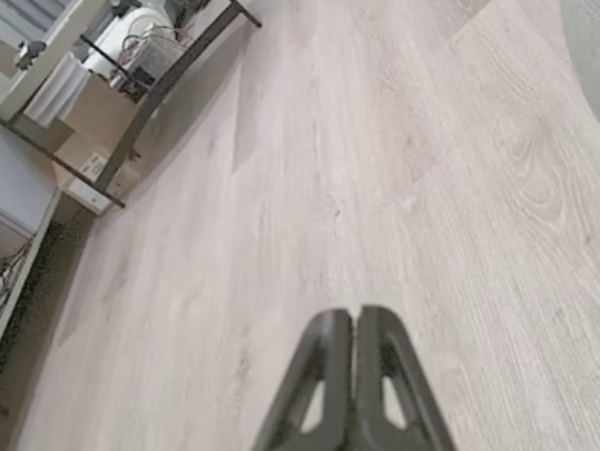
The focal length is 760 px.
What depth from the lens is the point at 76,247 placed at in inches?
106.00

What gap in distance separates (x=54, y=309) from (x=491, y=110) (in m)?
1.750

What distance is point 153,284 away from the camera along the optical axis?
185.2 centimetres

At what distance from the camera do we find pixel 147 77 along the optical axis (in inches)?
118.32

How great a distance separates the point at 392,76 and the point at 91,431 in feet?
3.097

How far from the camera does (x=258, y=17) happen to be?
2.582m

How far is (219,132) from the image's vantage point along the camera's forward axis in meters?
2.159

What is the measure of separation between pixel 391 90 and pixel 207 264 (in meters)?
0.540

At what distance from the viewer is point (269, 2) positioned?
8.598 feet

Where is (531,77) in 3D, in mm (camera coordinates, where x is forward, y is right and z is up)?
(1068, 328, 207)

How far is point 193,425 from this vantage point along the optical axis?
1269mm

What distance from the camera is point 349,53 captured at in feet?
5.583

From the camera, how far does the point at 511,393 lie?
0.769 metres

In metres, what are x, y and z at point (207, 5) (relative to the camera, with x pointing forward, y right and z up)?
(3.510, -0.416, 0.996)

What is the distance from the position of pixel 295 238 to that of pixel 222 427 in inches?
13.85

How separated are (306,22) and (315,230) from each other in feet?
3.205

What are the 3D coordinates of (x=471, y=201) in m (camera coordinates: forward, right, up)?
(1.012, 0.229, 0.030)
